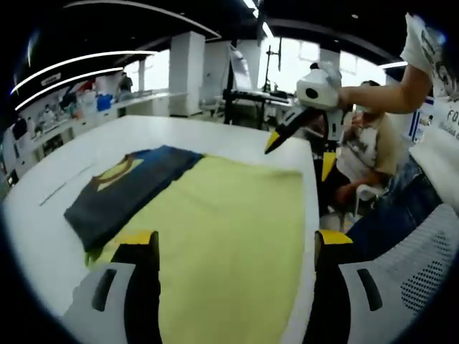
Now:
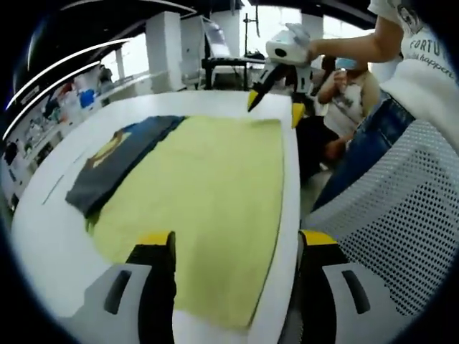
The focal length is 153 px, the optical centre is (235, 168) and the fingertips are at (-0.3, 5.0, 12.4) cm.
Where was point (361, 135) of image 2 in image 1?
[387, 205]
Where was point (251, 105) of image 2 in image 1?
[269, 147]
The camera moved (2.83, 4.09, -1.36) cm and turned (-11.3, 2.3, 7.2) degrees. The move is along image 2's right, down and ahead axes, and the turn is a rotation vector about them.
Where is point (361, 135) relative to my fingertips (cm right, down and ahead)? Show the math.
In image 1: (387, 205)
Lens distortion: too large to triangulate
Depth by eye ≈ 13.8 cm
Right of the camera ≈ 15.8 cm
Down from the camera ≈ -4.2 cm
From the fingertips = (right, down, depth) - fingertips = (15.8, -4.2, 13.8) - (-0.3, 5.0, 12.4) = (16.1, -9.2, 1.4) cm
Between the fingers? no
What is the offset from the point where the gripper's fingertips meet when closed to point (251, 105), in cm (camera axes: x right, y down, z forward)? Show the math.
In image 1: (269, 147)
Lens distortion: small
Corrected for the turn = (269, 147) rotated by (11.3, -2.3, -7.2) degrees = (259, 111)
Parallax in x = 259 - 251 = 8 px, too small to triangulate
Depth by eye ≈ 31.2 cm
Right of the camera ≈ 3.5 cm
Down from the camera ≈ -13.8 cm
From the fingertips = (right, down, depth) - fingertips = (3.5, -13.8, 31.2) - (-0.3, 5.0, 12.4) = (3.8, -18.8, 18.8) cm
Between the fingers? no
